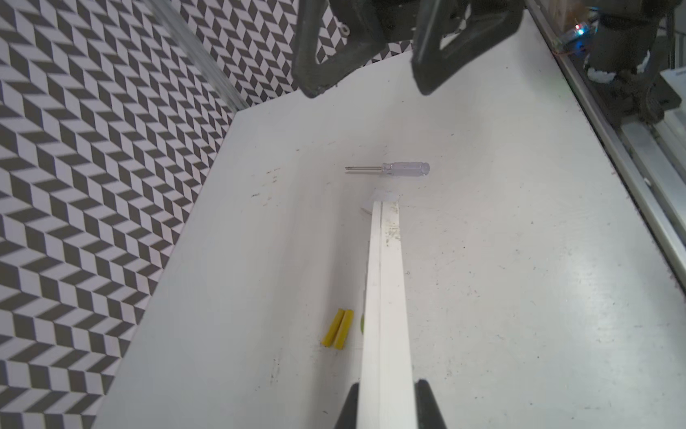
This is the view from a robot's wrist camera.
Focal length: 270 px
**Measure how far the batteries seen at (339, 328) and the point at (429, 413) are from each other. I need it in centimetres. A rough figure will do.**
26 cm

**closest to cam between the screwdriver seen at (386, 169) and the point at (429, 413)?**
the point at (429, 413)

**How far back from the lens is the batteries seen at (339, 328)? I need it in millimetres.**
315 mm

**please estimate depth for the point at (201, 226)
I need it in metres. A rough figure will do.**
0.57 m

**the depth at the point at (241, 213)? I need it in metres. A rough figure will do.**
0.53 m

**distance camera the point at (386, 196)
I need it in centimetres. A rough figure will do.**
40 cm

